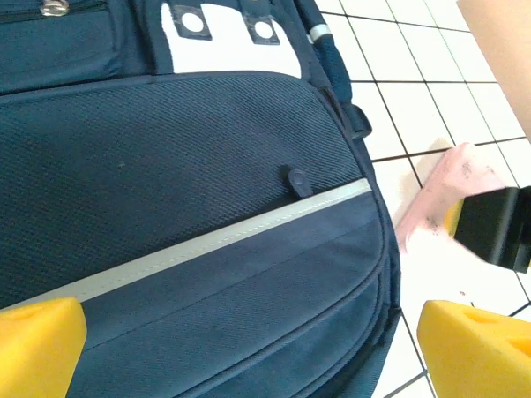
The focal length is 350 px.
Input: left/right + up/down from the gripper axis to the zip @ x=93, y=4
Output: Move 9.3 cm to the left and 7.9 cm up.
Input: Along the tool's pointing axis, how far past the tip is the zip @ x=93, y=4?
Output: About 16.1 cm.
